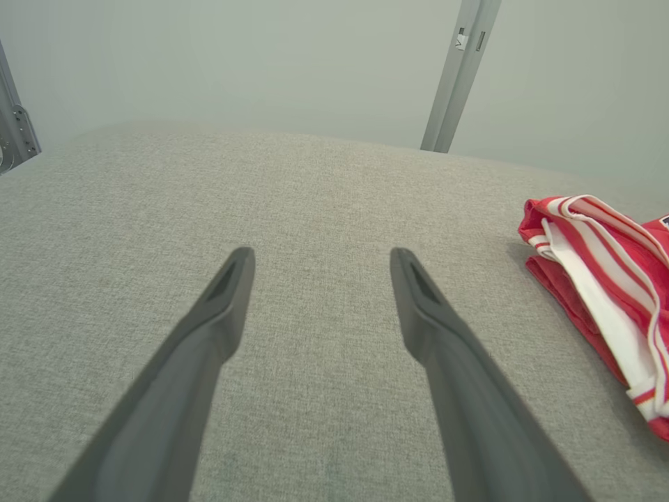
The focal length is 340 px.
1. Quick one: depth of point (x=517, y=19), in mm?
It's about 596 mm away.
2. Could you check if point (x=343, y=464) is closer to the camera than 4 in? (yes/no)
no
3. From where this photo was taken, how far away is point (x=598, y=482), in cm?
Estimated at 16.9 cm.
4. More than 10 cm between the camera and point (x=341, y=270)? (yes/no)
yes
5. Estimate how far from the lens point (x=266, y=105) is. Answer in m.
About 0.709 m.
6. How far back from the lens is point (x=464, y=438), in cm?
That's 6.7 cm.
